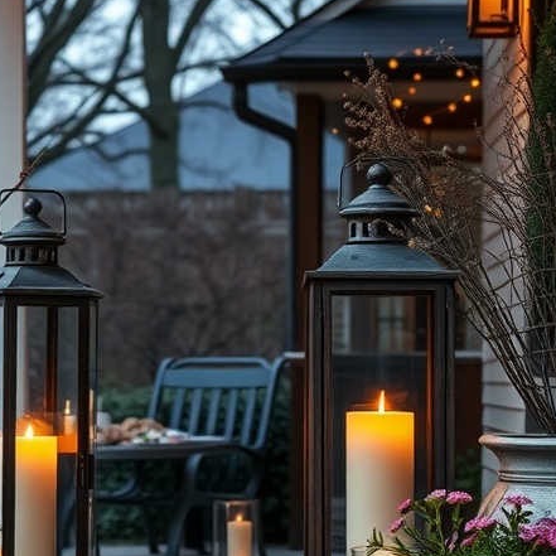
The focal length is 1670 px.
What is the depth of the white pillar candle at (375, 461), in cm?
359.0
